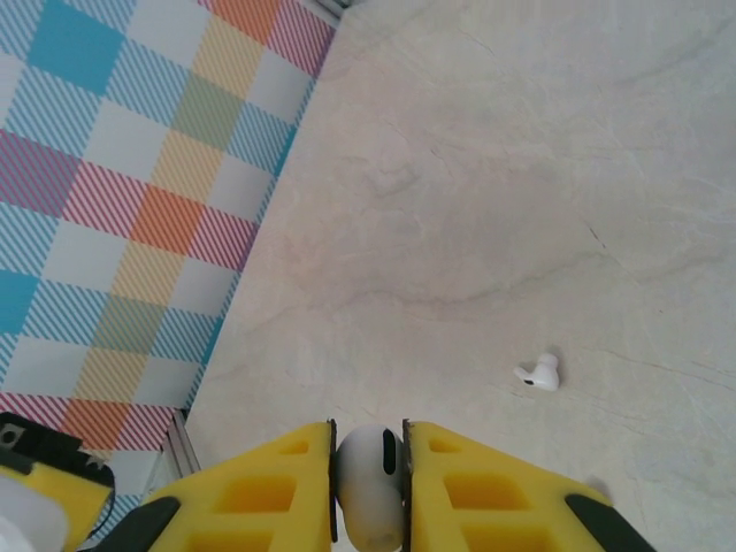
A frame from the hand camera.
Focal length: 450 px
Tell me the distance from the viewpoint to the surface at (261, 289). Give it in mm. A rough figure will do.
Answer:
641 millimetres.
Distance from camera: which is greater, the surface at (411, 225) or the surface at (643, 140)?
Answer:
The surface at (411, 225).
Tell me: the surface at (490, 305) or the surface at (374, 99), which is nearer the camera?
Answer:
The surface at (490, 305).
